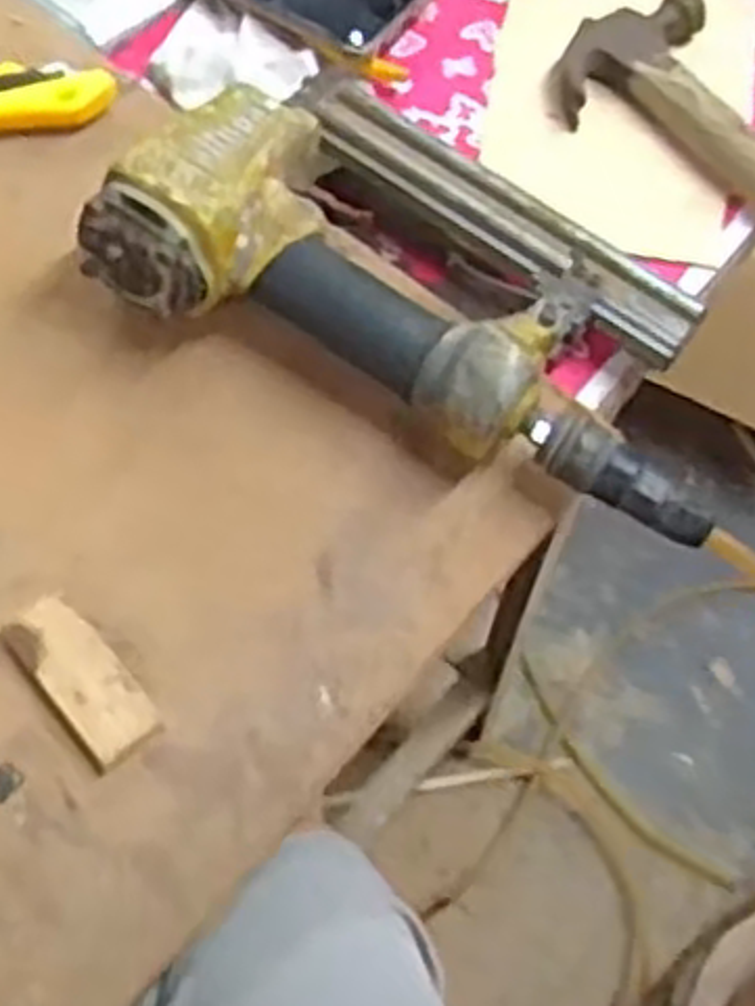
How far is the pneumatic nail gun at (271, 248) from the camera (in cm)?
60.0
